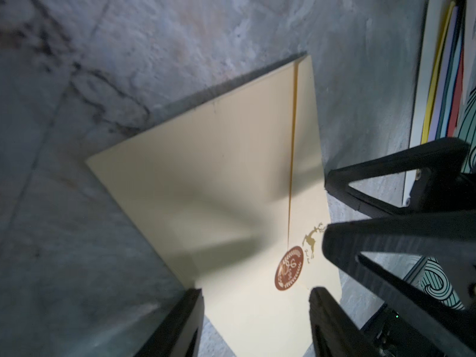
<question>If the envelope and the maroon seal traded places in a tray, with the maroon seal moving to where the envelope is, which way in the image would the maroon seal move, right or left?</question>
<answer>left</answer>
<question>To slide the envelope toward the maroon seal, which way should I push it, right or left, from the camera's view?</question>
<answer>right</answer>
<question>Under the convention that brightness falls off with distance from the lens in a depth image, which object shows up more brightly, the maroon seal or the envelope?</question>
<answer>the envelope</answer>
